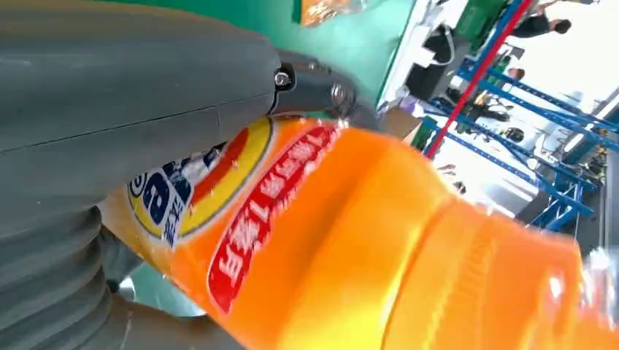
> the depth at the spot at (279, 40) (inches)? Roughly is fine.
17 inches
